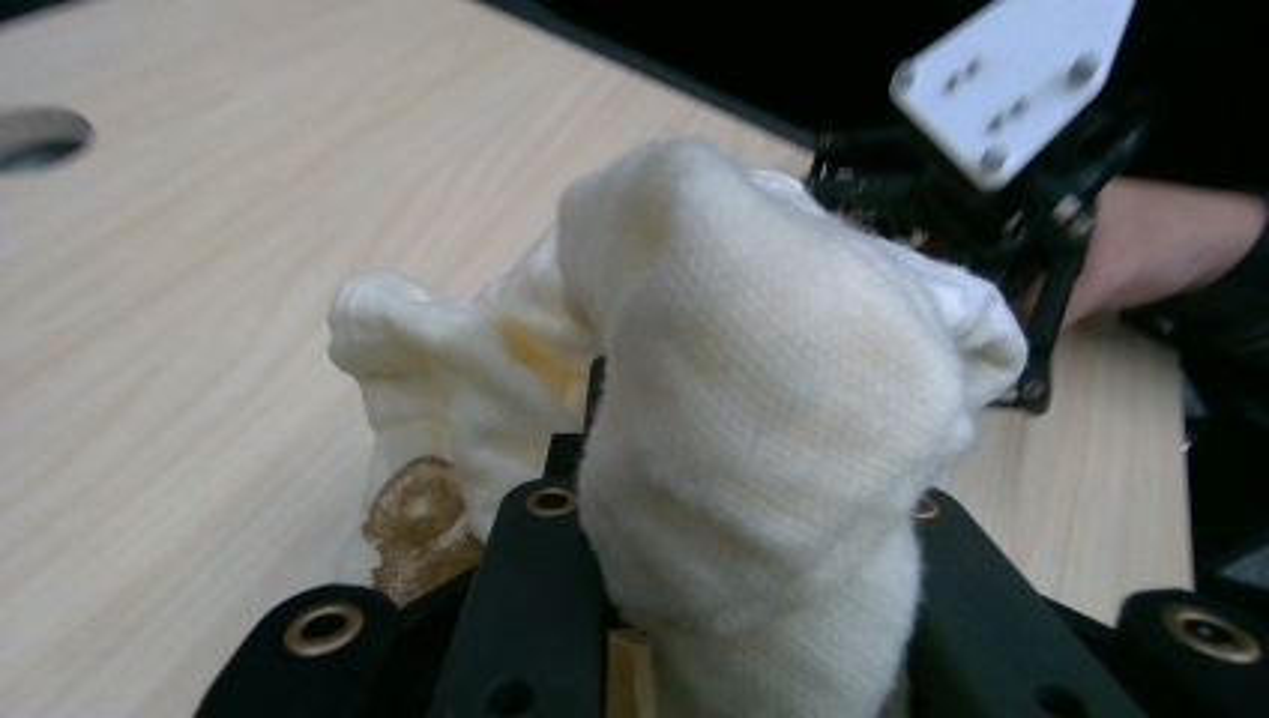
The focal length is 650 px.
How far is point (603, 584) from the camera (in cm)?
6.6
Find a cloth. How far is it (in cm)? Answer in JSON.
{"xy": [812, 351], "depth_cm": 4.9}
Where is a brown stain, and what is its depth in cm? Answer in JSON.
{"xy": [420, 537], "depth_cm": 15.4}
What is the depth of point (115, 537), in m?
0.196
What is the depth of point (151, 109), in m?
0.313
